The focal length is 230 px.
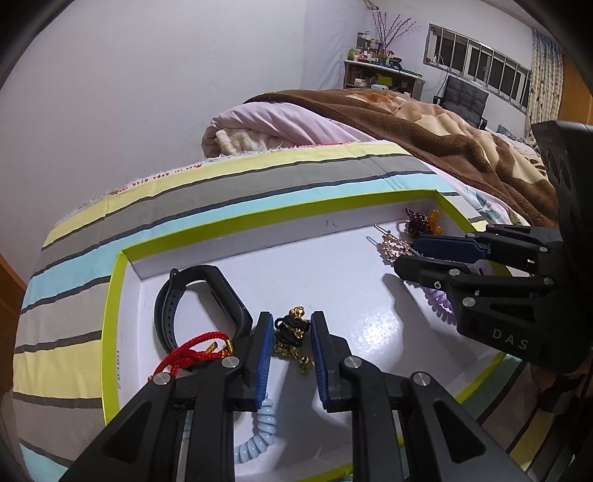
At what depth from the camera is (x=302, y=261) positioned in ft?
0.536

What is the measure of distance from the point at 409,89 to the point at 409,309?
7.831ft

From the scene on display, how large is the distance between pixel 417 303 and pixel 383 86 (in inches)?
93.19

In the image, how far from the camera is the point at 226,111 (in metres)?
0.478

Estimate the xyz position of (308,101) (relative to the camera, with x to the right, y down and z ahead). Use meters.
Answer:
(0.037, -0.392, 0.467)

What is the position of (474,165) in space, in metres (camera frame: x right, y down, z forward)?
(0.487, -0.253, 0.433)

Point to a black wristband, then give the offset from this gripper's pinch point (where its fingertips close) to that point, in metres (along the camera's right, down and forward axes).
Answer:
[200, 297], offset (-0.062, -0.009, 0.011)

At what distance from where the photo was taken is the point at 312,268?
0.527 feet

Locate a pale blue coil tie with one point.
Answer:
(259,426)

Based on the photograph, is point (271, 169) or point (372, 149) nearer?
point (271, 169)

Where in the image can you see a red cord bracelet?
(189,350)

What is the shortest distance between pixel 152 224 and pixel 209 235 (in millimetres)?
91

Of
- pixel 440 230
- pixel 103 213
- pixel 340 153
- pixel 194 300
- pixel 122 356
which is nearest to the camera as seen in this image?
pixel 122 356

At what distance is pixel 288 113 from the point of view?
43.1cm

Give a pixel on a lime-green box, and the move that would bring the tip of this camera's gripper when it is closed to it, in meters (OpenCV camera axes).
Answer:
(111, 297), offset (-0.110, -0.012, -0.026)

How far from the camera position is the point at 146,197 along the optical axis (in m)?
0.215

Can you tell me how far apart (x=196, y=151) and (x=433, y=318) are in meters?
1.306

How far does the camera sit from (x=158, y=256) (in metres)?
0.141

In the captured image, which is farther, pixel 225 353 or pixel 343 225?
pixel 343 225

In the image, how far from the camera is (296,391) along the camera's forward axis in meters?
0.107

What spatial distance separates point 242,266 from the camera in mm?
159
